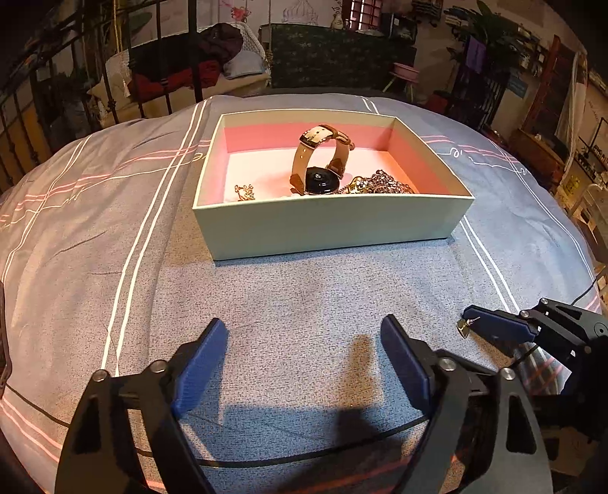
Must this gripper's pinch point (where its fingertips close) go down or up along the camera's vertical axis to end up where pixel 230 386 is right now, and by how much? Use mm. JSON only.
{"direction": "down", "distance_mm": 33}

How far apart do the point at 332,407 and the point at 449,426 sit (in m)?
0.074

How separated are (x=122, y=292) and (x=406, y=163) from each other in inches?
11.78

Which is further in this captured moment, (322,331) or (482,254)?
(482,254)

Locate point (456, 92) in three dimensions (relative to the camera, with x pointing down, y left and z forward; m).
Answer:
(-1.315, -1.228, 1.215)

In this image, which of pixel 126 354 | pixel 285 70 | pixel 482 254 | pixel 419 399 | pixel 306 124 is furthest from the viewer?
pixel 285 70

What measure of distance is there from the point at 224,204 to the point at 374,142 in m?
0.217

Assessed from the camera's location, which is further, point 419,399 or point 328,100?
point 328,100

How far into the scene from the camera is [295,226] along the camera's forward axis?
0.140 meters

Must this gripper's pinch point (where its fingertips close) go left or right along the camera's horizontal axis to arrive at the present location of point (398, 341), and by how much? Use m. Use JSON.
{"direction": "right", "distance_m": 0.041}

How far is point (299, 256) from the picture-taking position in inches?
6.28

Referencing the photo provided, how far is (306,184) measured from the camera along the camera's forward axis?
7.59 inches

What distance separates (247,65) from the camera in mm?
1048

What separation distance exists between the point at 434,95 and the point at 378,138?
80.39 inches

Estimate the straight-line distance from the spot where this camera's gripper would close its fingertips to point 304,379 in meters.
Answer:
0.036

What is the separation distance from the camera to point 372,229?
155 millimetres

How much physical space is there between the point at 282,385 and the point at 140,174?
286 mm

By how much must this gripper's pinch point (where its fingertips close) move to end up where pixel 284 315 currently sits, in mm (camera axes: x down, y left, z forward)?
(0, 11, 2)

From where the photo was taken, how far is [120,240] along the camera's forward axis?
0.548ft

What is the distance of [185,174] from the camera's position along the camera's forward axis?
0.745 ft

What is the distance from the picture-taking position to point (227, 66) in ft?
3.380

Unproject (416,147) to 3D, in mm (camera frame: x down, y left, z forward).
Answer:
(-113, -117, 203)

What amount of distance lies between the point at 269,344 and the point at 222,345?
0.028 meters

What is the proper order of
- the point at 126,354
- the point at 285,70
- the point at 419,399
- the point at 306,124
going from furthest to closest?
1. the point at 285,70
2. the point at 306,124
3. the point at 126,354
4. the point at 419,399

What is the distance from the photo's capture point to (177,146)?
0.882 ft

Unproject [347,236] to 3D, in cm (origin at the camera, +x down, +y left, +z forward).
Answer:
(-1.3, -3.0, 15.7)

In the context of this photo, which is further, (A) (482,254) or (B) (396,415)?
(A) (482,254)
